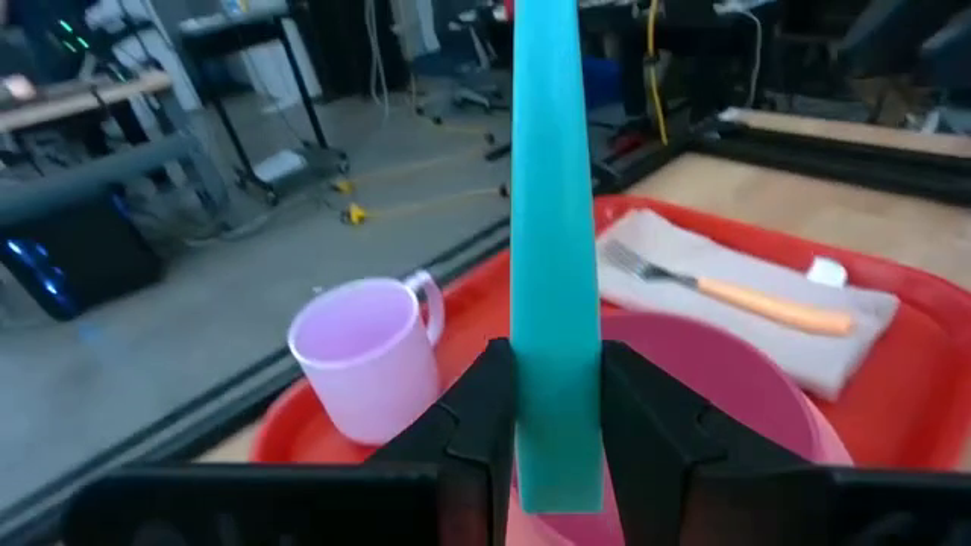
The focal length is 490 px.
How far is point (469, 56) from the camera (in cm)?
397.9
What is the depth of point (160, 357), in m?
2.000
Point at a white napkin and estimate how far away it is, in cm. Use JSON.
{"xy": [821, 358], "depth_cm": 33.1}
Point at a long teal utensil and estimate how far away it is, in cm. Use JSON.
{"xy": [554, 317], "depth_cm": 10.0}
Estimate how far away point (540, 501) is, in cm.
9.9
